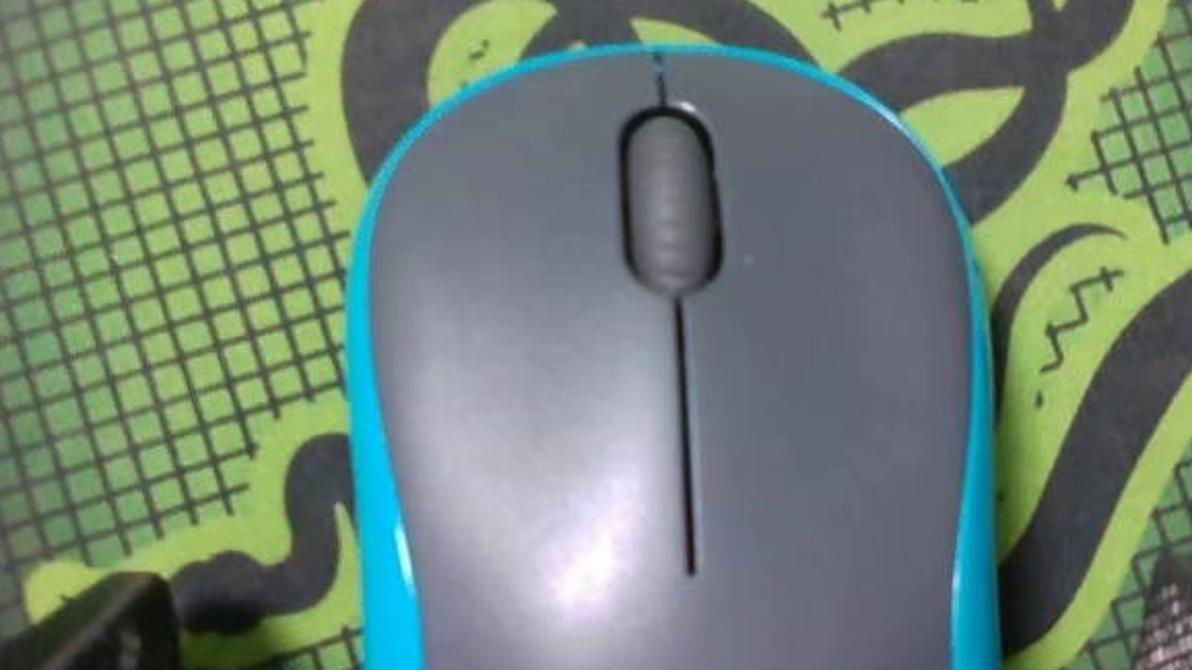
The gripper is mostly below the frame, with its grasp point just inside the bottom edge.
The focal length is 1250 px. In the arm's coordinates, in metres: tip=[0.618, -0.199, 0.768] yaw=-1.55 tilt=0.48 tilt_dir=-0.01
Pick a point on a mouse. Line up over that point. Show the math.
Mouse: pixel (675, 462)
Spot straight below the gripper: (641, 651)
Offset right in the picture ≈ 0.001 m
Offset up in the picture ≈ 0.019 m
Picture right, in the arm's axes = (cos(yaw), sin(yaw)) = (cos(-1.55), sin(-1.55)) = (0.021, -1.000)
Picture up, in the arm's axes = (-sin(yaw), cos(yaw)) = (1.000, 0.021)
Move = offset right * picture right + offset up * picture up = 0.001 * (0.021, -1.000) + 0.019 * (1.000, 0.021) = (0.019, -0.001) m
Target = tip + move = (0.618, -0.199) + (0.019, -0.001) = (0.637, -0.200) m
Length of the move = sqrt(0.019^2 + (-0.001)^2) = 0.019 m
Already lined up (within 0.02 m)? 0.019 < 0.02, so yes
